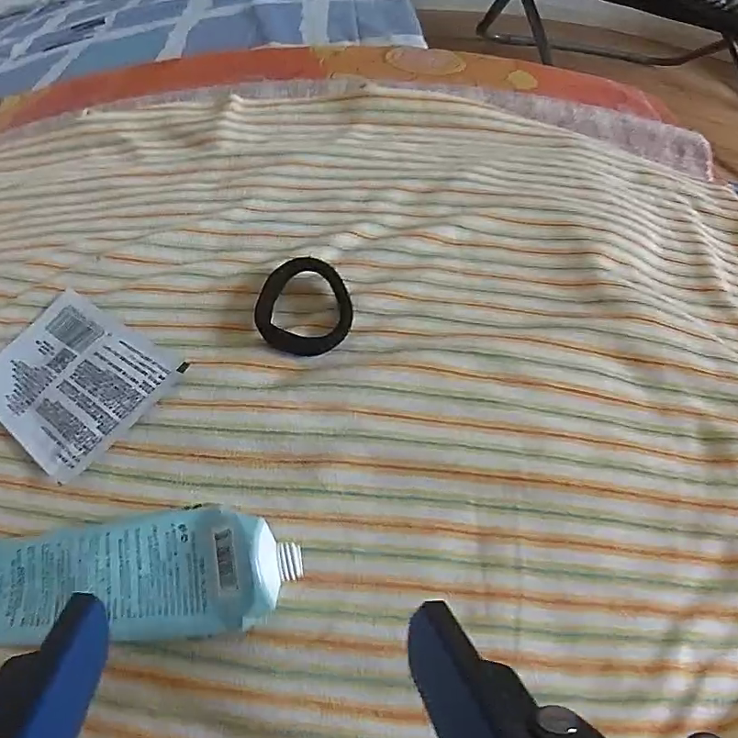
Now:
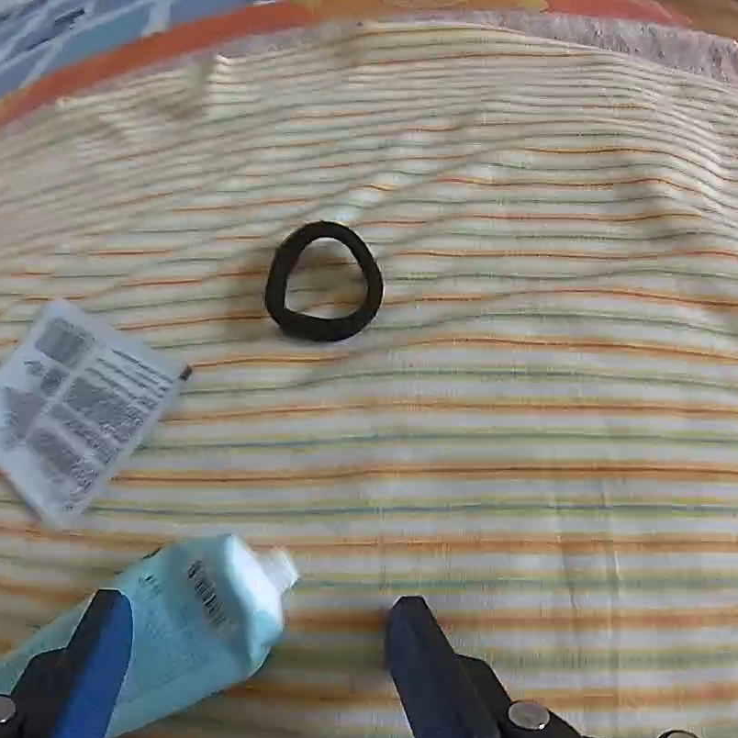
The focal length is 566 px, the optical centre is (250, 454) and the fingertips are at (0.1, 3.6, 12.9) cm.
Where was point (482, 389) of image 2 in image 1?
[424, 406]
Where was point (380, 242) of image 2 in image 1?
[355, 280]
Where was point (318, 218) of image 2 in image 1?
[305, 253]
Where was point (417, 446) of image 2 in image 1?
[366, 445]
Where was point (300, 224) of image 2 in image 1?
[290, 257]
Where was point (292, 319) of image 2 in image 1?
[275, 334]
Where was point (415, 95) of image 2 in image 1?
[401, 157]
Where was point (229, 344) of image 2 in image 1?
[220, 348]
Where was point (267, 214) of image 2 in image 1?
[262, 244]
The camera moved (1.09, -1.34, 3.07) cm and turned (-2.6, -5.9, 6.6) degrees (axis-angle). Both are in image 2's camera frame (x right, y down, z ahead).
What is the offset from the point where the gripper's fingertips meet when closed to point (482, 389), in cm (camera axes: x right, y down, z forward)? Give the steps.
In image 1: (424, 406)
Lens distortion: significant, but it mostly cancels in the depth
With the camera's turn undone = (424, 406) rotated by (2.6, 5.9, -6.6) degrees = (483, 354)
Parallax in y = 354 − 389 = -35 px
Pixels from centre = 354 − 454 = -100 px
Depth = (focal length × move down − pixels from centre × move ahead) ÷ parallax = (566 × (-1.34) − (-100) × 3.07) ÷ (-35) = (-758.44 − (-307)) ÷ (-35) = -451.44 ÷ (-35) = 12.9 cm
Right of the camera ≈ 5.6 cm
Down from the camera ≈ -1.6 cm
Offset = (right, down, depth) − fingertips = (5.6, -1.6, 12.9) − (0.1, 3.6, 12.9) = (5.5, -5.2, 0.0) cm
Would the fingertips close on that exact spot? no
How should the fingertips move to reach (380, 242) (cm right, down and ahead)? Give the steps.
In image 1: (355, 280)
Lens distortion: too large to triangulate
Estimated depth ≈ 16.4 cm
Right of the camera ≈ 4.0 cm
Down from the camera ≈ -6.6 cm
Offset = (right, down, depth) − fingertips = (4.0, -6.6, 16.4) − (0.1, 3.6, 12.9) = (3.9, -10.2, 3.5) cm
Would the fingertips close on that exact spot? no
